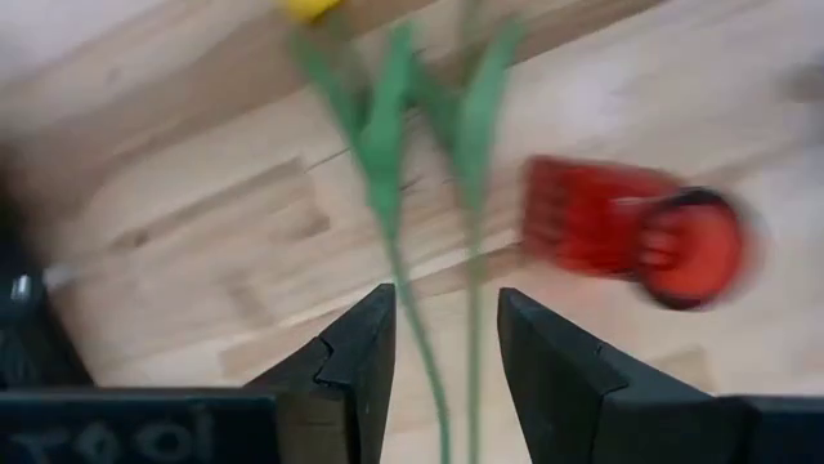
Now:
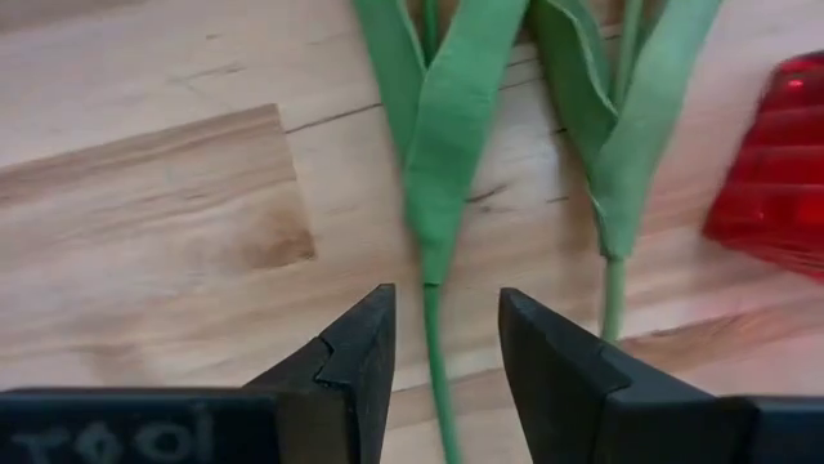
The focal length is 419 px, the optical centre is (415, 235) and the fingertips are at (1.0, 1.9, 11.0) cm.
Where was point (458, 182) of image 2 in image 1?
[392, 182]
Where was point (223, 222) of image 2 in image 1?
[284, 218]
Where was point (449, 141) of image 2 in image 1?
[382, 163]
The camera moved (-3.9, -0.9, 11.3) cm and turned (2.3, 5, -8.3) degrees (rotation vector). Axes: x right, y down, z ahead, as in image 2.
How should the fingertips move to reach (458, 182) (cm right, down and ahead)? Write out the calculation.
In image 1: (392, 182)
Lens distortion: small
Corrected for the turn = (392, 182) rotated by (-2.3, -5, 8.3) degrees = (362, 193)
Shift in x = 362 - 458 = -96 px
Pixels from centre = 362 - 415 = -53 px
Depth = (focal length · move right - pixels from centre · move ahead) / shift = (419 · (-3.9) - (-53) · 11.3) / (-96) = (-1634.1 - (-598.9)) / (-96) = -1035.2 / (-96) = 10.8 cm
Right of the camera = (x - centre x) · depth / focal length = (458 - 415) · 10.8 / 419 = 1.1 cm
Down from the camera = (y - centre y) · depth / focal length = (182 - 235) · 10.8 / 419 = -1.4 cm
Offset = (right, down, depth) - fingertips = (1.1, -1.4, 10.8) - (1.0, 1.9, 11.0) = (0.1, -3.3, -0.2) cm
Is that point where the fingertips would close? no
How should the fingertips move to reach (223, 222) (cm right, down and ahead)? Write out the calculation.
In image 1: (284, 218)
Lens distortion: small, but there's too little parallax to triangulate reliably
Estimated depth ≈ 11.7 cm
Right of the camera = (x - centre x) · depth / focal length = (223 - 415) · 11.7 / 419 = -5.4 cm
Down from the camera = (y - centre y) · depth / focal length = (222 - 235) · 11.7 / 419 = -0.4 cm
Offset = (right, down, depth) - fingertips = (-5.4, -0.4, 11.7) - (1.0, 1.9, 11.0) = (-6.4, -2.3, 0.7) cm
Is that point where the fingertips would close? no
